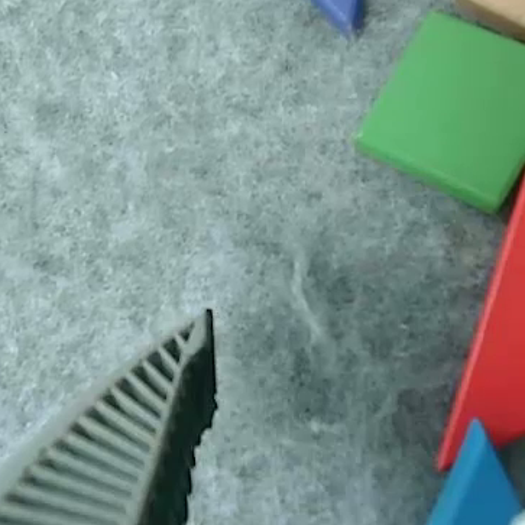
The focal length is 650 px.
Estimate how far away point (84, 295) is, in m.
0.166
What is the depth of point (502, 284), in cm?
13.3
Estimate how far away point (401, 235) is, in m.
0.149
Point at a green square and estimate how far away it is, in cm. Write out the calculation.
Pixel: (467, 104)
Opposite edges: (430, 181), (500, 36)
Apparent span = sqrt((500 - 430)^2 + (181 - 36)^2) = 161 px
Actual span ≈ 3.5 cm
Depth = focal length * actual span / apparent span = 650 * 3.5 / 161 = 14.1 cm
